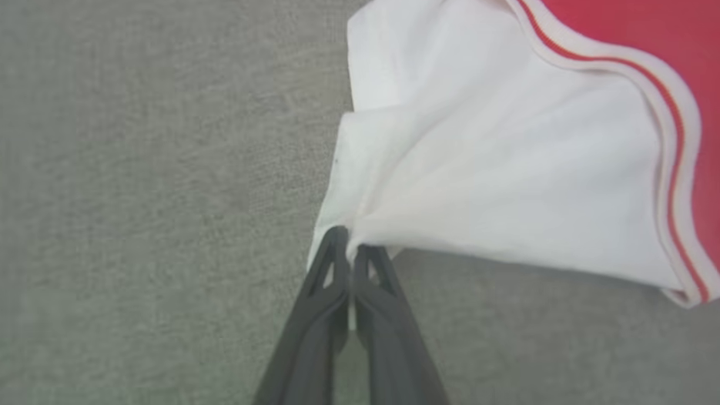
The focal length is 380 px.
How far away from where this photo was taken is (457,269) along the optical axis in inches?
4.86

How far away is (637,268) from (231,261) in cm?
13.3

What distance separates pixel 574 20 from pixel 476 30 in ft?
0.126

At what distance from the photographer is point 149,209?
0.139 meters

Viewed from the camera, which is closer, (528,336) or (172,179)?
(528,336)

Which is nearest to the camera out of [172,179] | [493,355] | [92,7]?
[493,355]

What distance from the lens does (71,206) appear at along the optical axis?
0.143 meters

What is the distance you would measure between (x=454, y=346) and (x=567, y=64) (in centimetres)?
10.9

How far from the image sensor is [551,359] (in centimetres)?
11.4

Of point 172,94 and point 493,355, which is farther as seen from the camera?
point 172,94

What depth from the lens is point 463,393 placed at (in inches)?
4.46

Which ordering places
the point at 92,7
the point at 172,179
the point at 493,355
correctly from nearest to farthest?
the point at 493,355, the point at 172,179, the point at 92,7

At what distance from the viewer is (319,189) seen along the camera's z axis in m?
0.135

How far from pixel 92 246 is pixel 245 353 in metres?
0.070

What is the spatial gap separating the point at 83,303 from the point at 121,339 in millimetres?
20

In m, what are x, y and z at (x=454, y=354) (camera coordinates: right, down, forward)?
(0.030, 0.048, 0.117)

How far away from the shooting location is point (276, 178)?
138mm

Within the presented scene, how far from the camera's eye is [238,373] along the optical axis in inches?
4.67

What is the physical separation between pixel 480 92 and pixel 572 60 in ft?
0.123

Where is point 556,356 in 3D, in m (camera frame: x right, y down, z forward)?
(0.062, 0.049, 0.114)

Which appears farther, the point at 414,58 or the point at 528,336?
the point at 414,58

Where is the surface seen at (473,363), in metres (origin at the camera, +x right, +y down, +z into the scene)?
(0.036, 0.051, 0.115)

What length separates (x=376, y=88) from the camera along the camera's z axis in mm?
140
